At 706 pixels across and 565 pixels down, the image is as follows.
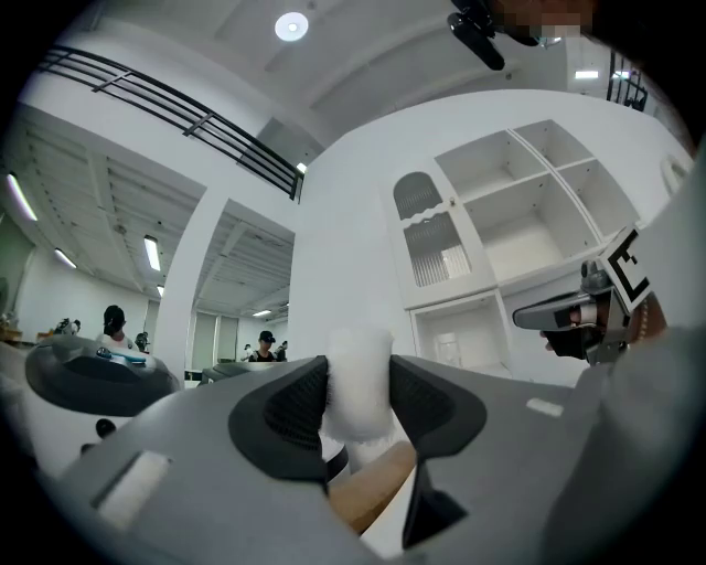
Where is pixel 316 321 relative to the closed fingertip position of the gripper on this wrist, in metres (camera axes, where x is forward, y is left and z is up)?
(1.032, 0.288, -0.249)

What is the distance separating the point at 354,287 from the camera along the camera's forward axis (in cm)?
100.7

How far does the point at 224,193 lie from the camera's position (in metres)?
1.126

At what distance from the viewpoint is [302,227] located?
1.653m

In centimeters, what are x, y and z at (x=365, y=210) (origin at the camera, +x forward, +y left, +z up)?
(113.1, -7.2, 49.1)

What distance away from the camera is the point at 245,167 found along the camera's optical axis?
5.136 feet

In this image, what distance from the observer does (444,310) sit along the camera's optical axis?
0.528m

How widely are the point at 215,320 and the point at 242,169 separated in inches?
224.15

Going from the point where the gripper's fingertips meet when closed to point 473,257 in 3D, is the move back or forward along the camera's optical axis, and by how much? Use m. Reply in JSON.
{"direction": "forward", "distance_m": 0.327}

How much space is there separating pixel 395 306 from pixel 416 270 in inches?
12.41

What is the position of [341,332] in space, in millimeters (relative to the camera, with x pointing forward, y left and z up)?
(98, 9, -33)

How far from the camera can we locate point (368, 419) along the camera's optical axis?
0.079 meters

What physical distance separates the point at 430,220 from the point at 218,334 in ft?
22.541

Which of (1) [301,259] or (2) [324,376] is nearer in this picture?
(2) [324,376]

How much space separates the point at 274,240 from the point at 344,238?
1.351m

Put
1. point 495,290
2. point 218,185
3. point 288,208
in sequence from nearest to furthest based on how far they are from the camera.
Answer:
1. point 495,290
2. point 218,185
3. point 288,208

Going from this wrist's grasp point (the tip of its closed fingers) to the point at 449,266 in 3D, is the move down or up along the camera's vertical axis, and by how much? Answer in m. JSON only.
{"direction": "up", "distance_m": 0.093}

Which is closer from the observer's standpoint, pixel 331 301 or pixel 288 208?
pixel 331 301

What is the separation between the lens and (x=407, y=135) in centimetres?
108.9

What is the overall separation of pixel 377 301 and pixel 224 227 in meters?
2.108

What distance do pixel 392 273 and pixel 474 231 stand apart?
476mm

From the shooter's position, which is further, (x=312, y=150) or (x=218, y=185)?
(x=312, y=150)

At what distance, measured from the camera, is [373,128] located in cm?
145.1

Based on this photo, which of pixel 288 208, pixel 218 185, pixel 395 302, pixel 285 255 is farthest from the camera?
pixel 285 255

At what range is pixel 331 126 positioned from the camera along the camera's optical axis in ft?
9.763

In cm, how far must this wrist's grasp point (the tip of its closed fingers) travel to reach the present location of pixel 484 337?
68.3

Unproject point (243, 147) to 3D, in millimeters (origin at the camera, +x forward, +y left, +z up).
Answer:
(1566, 1451, 1707)
